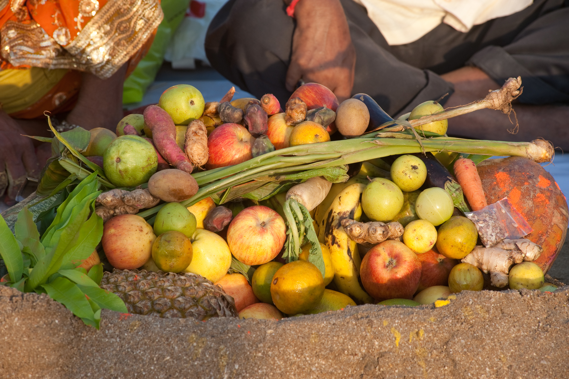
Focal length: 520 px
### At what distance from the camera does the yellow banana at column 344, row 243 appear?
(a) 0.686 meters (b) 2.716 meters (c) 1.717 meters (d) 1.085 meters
a

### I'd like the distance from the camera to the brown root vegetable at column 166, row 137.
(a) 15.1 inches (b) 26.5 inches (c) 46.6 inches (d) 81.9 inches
b

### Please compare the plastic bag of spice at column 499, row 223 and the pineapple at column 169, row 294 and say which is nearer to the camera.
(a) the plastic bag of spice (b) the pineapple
b

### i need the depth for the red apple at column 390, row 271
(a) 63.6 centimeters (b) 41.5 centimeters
a

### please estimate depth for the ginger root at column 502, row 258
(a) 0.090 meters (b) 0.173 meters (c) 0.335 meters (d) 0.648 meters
d

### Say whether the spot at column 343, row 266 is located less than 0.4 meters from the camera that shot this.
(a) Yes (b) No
b

